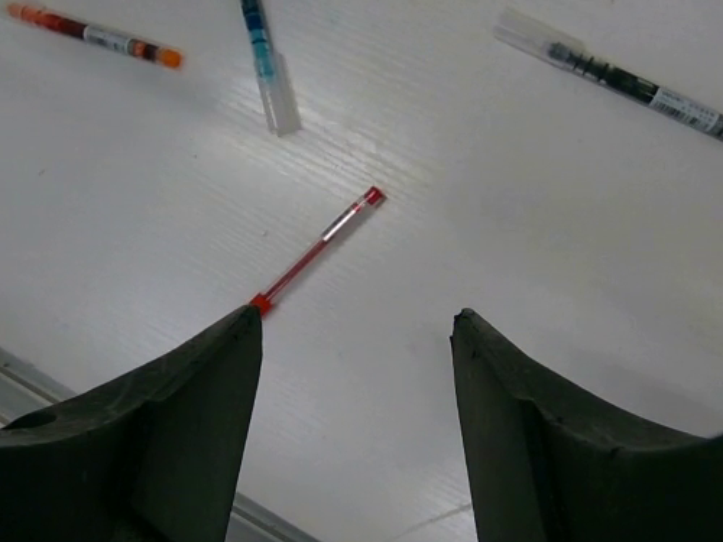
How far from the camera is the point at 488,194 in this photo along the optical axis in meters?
0.284

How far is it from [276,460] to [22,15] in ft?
0.980

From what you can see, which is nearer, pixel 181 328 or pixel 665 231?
pixel 665 231

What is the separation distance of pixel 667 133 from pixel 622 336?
0.100 metres

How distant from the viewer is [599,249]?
27.4 centimetres

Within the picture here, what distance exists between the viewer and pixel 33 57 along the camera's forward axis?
13.26 inches

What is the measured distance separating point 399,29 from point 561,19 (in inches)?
3.19

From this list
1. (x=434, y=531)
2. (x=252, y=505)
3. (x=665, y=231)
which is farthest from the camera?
(x=252, y=505)

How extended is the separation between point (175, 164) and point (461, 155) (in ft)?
0.523

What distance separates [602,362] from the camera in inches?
10.88

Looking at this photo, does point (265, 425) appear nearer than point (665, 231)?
No

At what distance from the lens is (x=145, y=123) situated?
0.323 metres

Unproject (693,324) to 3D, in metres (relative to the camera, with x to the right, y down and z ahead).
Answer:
(0.159, 0.026, 0.266)

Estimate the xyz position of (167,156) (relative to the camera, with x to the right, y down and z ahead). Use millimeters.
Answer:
(-110, -65, 321)

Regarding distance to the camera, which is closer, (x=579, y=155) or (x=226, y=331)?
(x=226, y=331)

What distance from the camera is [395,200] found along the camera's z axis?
0.294m

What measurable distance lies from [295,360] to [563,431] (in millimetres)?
249

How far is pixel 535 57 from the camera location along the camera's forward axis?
0.275 m

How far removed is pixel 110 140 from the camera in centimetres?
32.8

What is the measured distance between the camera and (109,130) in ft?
1.077

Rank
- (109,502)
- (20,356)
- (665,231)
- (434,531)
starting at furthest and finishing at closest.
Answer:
(20,356), (434,531), (665,231), (109,502)

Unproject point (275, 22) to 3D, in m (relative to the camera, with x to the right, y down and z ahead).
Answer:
(-0.047, -0.135, 0.303)

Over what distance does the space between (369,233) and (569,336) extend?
0.370ft
